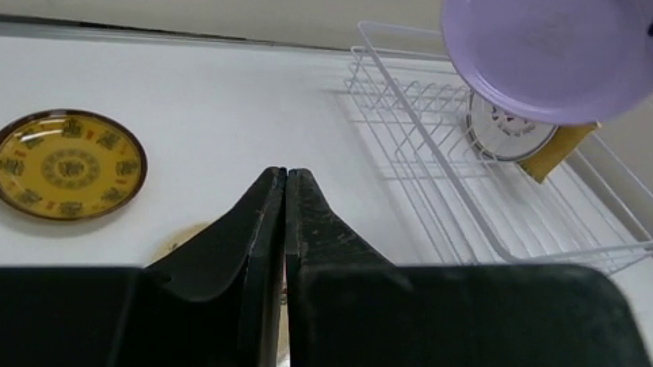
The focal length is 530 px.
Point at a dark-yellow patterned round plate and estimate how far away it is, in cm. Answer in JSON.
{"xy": [62, 164], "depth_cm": 51.4}
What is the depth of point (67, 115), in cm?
54.8
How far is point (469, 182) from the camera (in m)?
0.74
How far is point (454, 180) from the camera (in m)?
0.66
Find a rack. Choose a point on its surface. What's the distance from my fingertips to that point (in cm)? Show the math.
Where the fingertips would meet: pixel (285, 176), depth ≈ 14.9 cm
Rack: pixel (481, 211), depth ≈ 70.4 cm
Ahead = object depth − fingertip depth = 70.4 − 14.9 = 55.5 cm
Right of the fingertips ≈ 23.9 cm
Down from the fingertips ≈ 10.7 cm
Straight-line distance = √(ahead² + right² + down²) = √(55.5² + 23.9² + 10.7²) = 61.4 cm
